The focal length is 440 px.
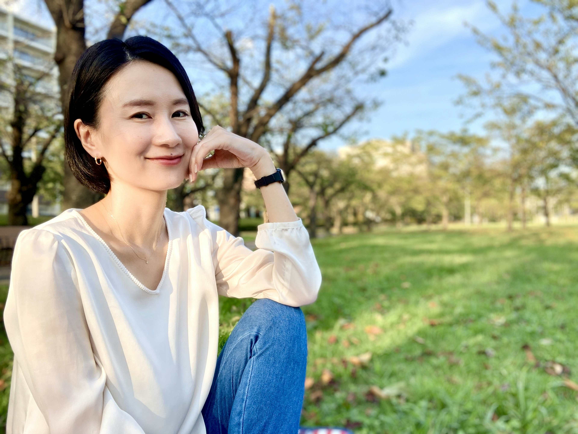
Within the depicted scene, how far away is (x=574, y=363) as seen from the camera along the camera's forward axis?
3.28 meters

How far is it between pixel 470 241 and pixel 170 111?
15220 millimetres

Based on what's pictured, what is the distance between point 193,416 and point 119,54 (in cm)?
105

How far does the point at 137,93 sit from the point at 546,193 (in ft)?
100

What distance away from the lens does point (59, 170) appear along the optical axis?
9.79 meters

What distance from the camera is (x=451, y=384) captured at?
2.93m

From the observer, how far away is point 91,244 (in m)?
1.21

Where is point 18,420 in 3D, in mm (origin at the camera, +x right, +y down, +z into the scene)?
(-739, 555, 1188)

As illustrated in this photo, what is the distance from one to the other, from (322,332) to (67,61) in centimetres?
304

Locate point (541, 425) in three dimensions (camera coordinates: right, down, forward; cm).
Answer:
(143, 118, 246)

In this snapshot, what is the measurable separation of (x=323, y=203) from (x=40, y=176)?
16258 millimetres

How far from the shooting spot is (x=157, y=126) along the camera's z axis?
48.0 inches

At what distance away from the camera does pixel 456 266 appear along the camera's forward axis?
320 inches

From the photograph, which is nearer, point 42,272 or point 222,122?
point 42,272

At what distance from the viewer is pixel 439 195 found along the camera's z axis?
29.5 meters

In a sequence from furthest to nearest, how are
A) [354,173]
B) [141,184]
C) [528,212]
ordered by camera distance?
1. [528,212]
2. [354,173]
3. [141,184]

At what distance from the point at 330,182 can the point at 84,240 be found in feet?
64.0

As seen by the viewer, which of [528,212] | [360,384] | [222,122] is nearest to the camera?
[360,384]

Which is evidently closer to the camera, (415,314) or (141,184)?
(141,184)

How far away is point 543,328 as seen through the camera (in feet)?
13.6

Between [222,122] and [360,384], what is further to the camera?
[222,122]

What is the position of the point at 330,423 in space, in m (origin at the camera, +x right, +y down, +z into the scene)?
(0.25, 1.24, 2.61)

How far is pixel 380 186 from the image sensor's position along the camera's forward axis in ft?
84.7
